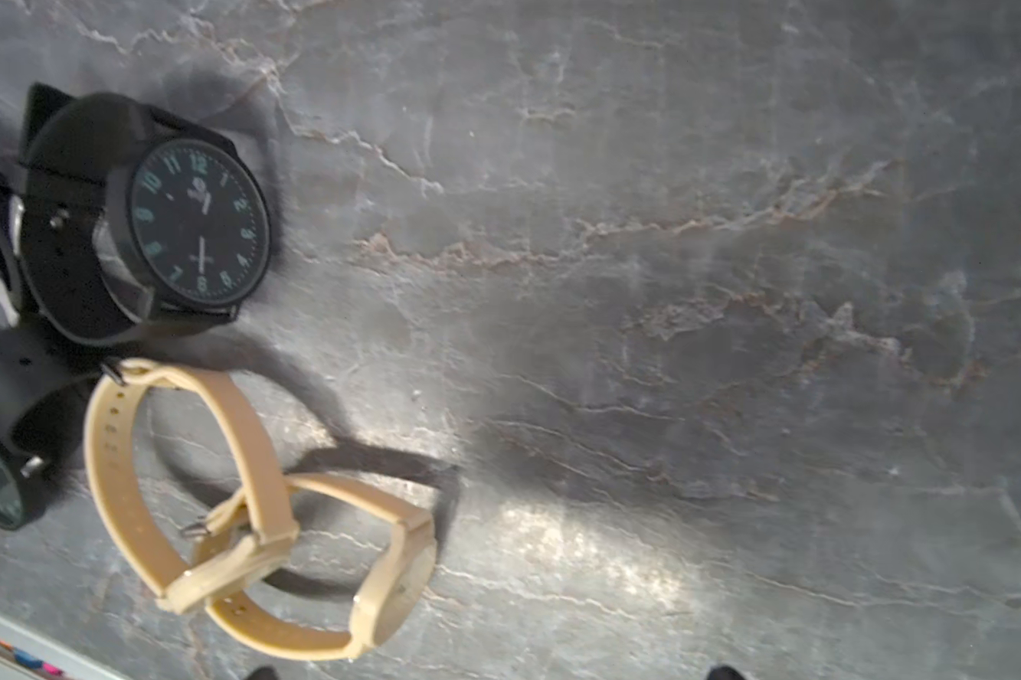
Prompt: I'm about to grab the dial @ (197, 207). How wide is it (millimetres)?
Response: 35 mm

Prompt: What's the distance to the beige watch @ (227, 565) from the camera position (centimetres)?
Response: 13.0 cm

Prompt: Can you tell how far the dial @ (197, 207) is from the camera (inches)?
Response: 5.1 in

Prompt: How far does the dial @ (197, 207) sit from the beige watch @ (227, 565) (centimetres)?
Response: 8.5 cm

